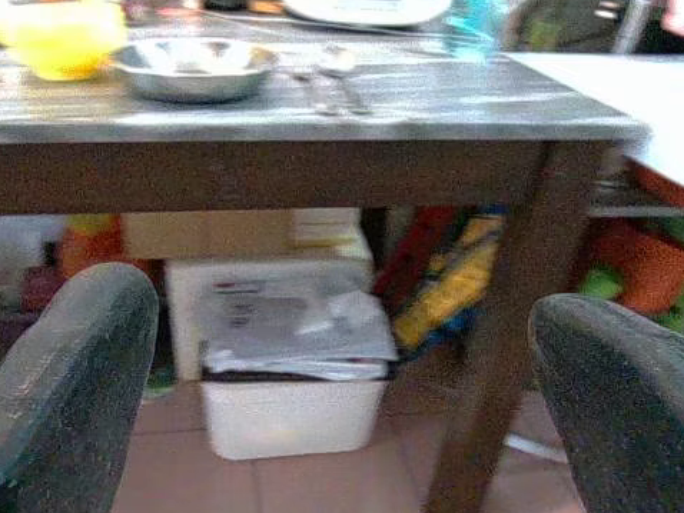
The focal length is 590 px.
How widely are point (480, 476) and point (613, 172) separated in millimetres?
487

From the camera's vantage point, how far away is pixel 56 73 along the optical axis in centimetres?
53.3

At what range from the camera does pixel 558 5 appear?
40.84 inches

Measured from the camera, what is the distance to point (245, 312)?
1005 millimetres

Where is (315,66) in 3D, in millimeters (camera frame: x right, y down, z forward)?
(-30, -206, 629)

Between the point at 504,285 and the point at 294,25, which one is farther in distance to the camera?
the point at 294,25

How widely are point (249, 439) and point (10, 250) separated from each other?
603 mm

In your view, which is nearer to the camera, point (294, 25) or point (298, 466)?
point (294, 25)

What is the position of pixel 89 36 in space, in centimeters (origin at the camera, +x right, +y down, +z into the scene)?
(-23.3, -20.3, 52.1)

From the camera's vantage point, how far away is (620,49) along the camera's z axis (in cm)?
90.3

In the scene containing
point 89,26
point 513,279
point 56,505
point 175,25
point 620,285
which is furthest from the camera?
point 620,285

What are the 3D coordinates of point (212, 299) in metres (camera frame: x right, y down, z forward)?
(-0.235, 0.077, 1.028)

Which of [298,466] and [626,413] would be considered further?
[298,466]

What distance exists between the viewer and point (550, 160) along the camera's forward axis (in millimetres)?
579

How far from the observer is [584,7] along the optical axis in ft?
3.17

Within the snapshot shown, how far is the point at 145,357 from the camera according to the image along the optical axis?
0.09 m

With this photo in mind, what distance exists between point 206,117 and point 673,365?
45.2 cm

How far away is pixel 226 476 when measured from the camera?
1.01 meters

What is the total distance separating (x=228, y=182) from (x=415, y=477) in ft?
2.41

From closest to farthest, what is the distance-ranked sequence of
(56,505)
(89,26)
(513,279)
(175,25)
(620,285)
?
(56,505)
(89,26)
(513,279)
(175,25)
(620,285)

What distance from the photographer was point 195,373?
120.8 cm

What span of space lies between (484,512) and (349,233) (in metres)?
0.57

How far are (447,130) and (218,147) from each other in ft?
0.66
